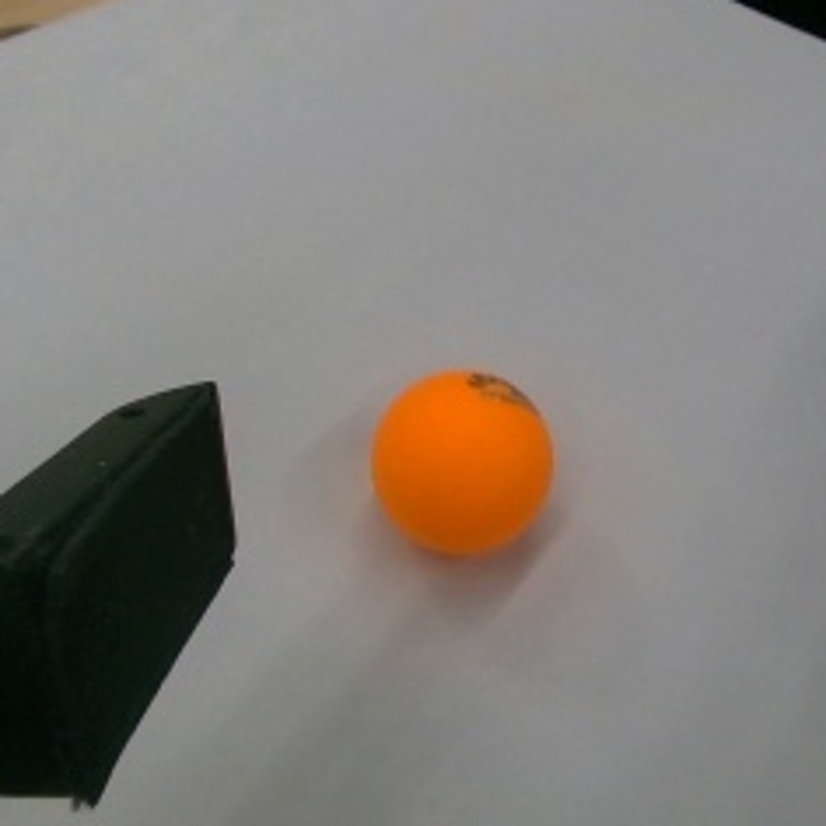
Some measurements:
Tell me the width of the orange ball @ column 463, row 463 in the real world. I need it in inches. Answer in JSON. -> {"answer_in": 1.5}
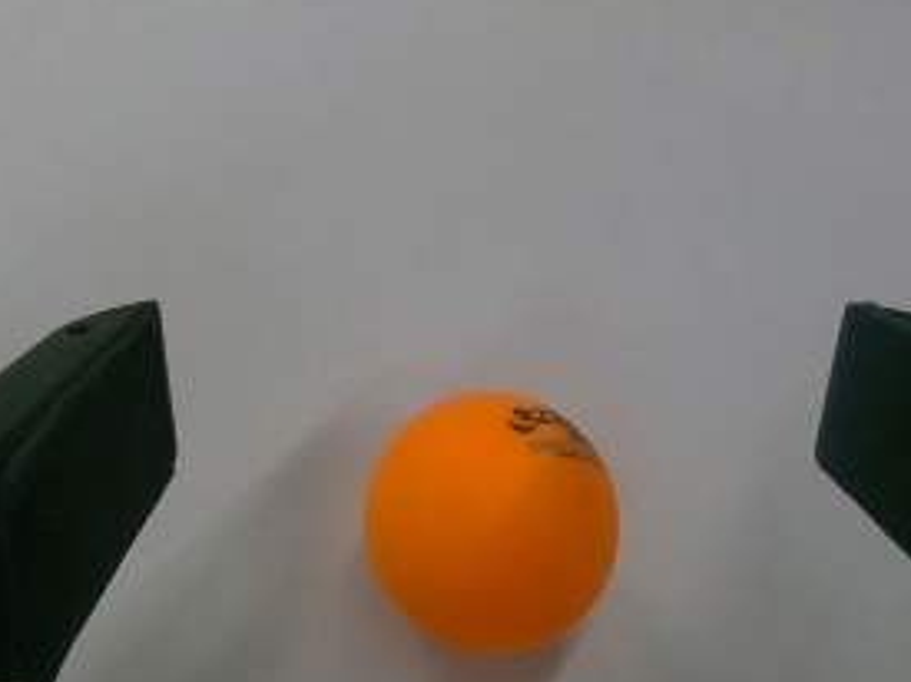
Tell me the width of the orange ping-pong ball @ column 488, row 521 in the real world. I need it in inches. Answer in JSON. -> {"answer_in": 1.5}
